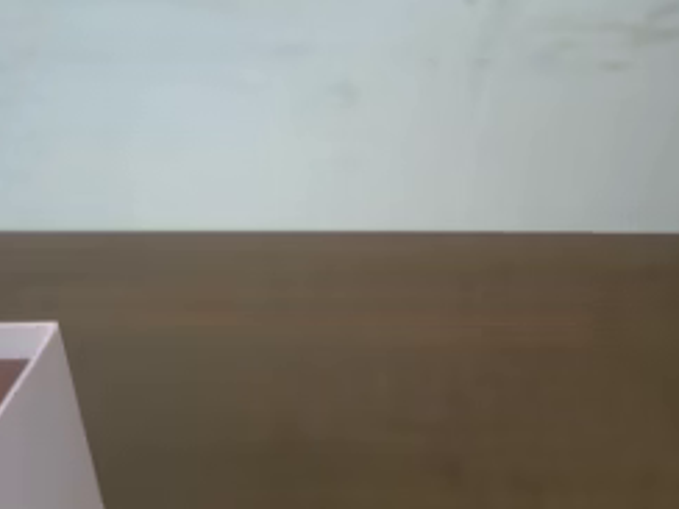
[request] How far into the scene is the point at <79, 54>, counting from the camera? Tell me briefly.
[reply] Approximately 619 mm.
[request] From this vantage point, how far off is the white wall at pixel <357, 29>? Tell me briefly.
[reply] It's 586 mm away.
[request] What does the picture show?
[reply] A plain brown surface meets a pale, slightly marked wall, with part of a white open-topped box at the lower left.
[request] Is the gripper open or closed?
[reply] Can't tell, no gripper is visible
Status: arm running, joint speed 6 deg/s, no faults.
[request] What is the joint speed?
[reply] The joint speed is 6 deg/s.
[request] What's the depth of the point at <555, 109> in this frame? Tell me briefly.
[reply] It's 588 mm away.
